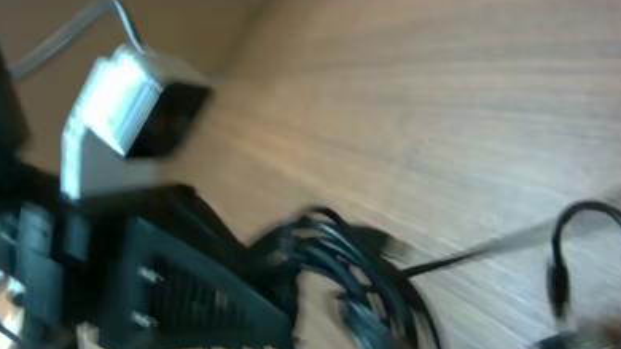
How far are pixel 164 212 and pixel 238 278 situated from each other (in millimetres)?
44

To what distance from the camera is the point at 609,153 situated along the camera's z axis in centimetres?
28.7

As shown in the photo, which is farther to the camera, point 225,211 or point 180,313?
point 225,211

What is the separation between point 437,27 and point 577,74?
0.168m

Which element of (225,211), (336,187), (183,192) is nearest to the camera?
(183,192)

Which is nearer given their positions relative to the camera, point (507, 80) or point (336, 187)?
point (507, 80)

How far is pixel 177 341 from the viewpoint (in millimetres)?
212

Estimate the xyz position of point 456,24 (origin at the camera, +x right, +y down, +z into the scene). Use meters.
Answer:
(0.125, -0.129, 0.454)

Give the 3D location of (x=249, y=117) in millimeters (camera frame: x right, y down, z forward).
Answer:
(-89, -82, 737)

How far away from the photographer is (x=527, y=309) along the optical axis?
0.915 ft

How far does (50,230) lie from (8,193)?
0.064 m

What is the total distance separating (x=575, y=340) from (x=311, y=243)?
14.2 cm

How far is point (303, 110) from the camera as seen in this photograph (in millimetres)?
607

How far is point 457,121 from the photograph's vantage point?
39.1 centimetres

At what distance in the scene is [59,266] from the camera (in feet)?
0.651

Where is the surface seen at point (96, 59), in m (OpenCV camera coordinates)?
(-0.384, -0.205, 0.893)

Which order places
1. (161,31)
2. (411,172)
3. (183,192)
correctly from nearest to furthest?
(183,192) < (411,172) < (161,31)

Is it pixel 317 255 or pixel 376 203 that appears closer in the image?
pixel 317 255

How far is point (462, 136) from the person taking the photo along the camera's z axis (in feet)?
1.247

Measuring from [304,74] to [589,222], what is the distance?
1.427 ft

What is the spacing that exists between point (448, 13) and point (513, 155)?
18.9 cm

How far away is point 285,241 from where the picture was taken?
8.53 inches

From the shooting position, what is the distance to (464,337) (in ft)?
0.985
